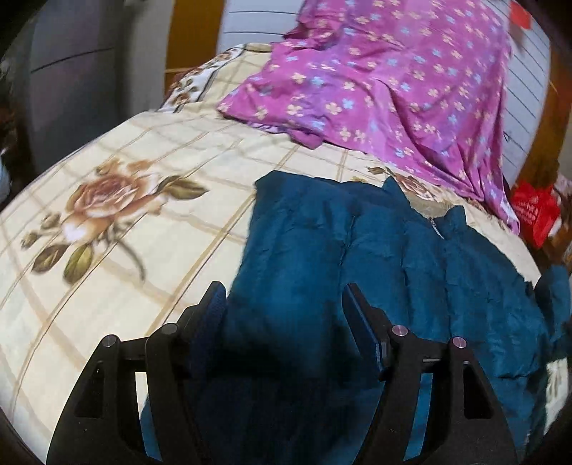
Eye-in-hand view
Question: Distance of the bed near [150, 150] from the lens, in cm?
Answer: 35.0 cm

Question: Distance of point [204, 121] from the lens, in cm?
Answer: 50.2 cm

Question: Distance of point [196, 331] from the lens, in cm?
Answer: 7.2 cm

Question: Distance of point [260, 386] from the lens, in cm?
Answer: 9.9 cm

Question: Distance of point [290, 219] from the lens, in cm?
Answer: 18.6 cm

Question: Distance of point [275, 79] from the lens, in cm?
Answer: 49.4 cm

